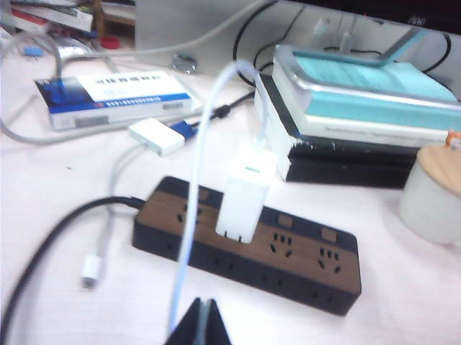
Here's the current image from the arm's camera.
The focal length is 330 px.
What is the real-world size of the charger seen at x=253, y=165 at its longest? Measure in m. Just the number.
0.079
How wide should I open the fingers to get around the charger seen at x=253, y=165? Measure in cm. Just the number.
3.0
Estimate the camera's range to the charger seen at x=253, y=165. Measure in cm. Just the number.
25.0
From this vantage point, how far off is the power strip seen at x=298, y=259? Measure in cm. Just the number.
27.3
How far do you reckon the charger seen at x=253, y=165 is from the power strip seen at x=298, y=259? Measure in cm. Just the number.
8.9
